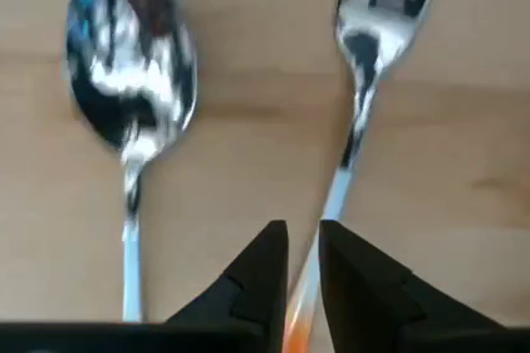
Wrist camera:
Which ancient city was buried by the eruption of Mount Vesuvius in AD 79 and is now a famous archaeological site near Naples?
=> Pompeii
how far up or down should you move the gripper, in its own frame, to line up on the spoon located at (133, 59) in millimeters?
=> up by 45 mm
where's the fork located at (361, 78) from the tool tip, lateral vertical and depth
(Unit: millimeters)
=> right by 17 mm, up by 38 mm, forward by 24 mm
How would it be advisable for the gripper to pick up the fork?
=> Grasp it gently by the handle.
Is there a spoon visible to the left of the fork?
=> Yes, a spoon lies to the left of the fork.
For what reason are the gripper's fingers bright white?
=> They are black, not white.
